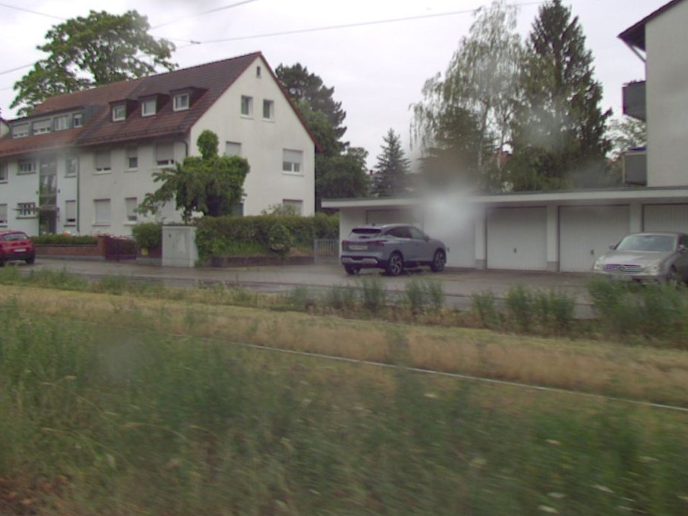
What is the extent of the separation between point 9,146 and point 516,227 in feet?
125

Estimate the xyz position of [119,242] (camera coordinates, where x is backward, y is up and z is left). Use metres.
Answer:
(-38.69, 0.82, 11.80)

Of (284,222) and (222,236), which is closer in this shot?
(222,236)

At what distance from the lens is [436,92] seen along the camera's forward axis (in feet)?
144

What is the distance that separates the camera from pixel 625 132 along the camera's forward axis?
71.6 meters

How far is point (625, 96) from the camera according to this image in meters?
30.4

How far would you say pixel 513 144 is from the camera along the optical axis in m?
43.3

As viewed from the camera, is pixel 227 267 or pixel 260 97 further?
pixel 260 97

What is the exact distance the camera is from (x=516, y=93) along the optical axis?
1658 inches

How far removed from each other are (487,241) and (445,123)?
58.6 ft

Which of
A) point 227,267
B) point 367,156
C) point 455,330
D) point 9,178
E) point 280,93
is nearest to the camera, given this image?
point 455,330

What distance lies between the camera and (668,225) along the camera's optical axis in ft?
74.9

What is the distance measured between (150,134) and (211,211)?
31.2 ft

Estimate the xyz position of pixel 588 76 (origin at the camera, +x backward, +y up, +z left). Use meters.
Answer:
(-52.41, 12.42, -17.07)

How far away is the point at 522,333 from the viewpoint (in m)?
11.0

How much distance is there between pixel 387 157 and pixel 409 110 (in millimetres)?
14692

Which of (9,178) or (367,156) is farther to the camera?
(367,156)

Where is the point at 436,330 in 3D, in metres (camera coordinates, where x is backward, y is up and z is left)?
(-10.97, -1.01, -1.32)

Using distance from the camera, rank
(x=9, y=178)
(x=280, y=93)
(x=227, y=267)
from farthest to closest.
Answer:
(x=9, y=178), (x=280, y=93), (x=227, y=267)

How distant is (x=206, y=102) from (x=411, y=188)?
26131 mm

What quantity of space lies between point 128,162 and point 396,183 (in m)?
26.3

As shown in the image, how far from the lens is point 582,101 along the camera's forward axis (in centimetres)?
5227

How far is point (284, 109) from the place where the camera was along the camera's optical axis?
42.2 meters
